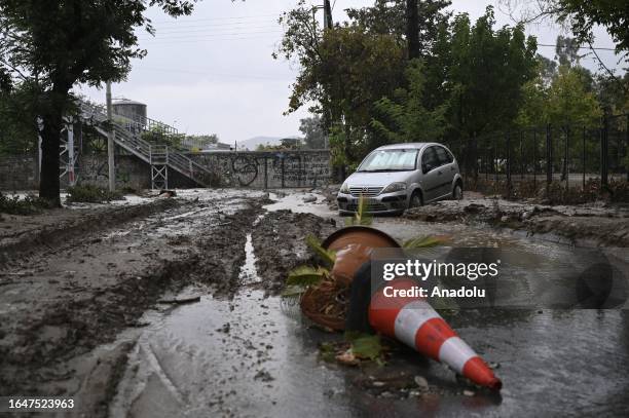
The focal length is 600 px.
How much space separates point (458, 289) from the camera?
589cm

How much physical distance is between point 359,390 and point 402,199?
408 inches

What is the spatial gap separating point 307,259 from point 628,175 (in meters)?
9.93

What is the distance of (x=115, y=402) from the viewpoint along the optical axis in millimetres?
3268

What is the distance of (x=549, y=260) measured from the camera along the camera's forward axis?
754 cm

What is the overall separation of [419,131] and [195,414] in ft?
60.4

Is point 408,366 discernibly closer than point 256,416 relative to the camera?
No

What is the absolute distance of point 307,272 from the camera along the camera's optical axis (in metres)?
4.89

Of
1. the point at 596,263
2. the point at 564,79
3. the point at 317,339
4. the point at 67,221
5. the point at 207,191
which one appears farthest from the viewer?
the point at 564,79

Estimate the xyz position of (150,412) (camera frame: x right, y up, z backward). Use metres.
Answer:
(-0.86, -1.07, -3.16)

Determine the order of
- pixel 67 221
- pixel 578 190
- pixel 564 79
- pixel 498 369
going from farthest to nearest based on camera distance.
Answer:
1. pixel 564 79
2. pixel 578 190
3. pixel 67 221
4. pixel 498 369

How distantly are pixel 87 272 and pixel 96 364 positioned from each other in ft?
8.91

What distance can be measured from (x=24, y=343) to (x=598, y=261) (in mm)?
6517

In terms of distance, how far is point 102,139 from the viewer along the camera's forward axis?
43406 millimetres

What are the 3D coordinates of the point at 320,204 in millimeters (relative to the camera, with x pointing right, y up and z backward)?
(185, 135, -19641)

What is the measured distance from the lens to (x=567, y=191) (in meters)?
14.7

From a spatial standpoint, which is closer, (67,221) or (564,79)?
(67,221)

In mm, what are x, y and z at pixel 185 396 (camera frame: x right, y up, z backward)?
(-726, -1058, -3377)

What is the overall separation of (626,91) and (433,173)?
6.66m

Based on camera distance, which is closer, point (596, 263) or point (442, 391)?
point (442, 391)

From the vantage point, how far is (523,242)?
929 cm

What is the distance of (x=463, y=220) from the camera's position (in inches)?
480

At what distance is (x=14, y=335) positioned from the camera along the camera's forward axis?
4.03 meters
